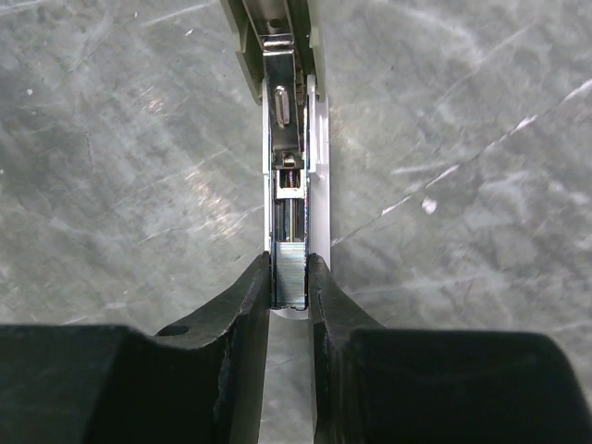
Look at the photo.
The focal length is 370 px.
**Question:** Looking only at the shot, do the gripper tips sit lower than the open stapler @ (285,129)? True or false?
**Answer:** True.

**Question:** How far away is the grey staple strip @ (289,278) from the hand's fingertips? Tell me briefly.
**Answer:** Roughly 0.7 cm.

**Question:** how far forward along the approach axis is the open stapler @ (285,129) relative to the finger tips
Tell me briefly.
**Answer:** 3.1 cm ahead.

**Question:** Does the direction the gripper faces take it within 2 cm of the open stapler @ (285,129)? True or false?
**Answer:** False.

